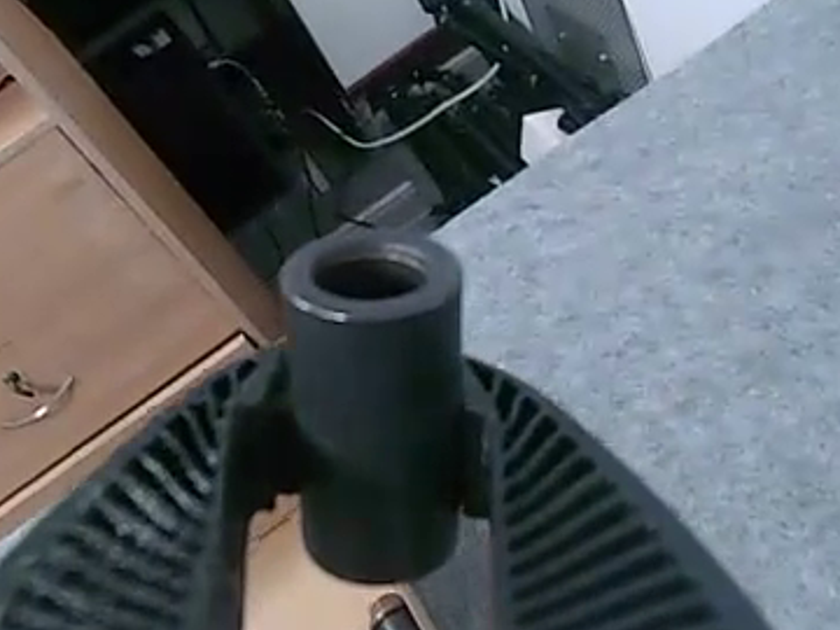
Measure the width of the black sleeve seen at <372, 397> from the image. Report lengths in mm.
around 19 mm
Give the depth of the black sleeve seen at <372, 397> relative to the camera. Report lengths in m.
around 0.115 m
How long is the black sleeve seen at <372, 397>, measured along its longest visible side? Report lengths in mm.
around 42 mm
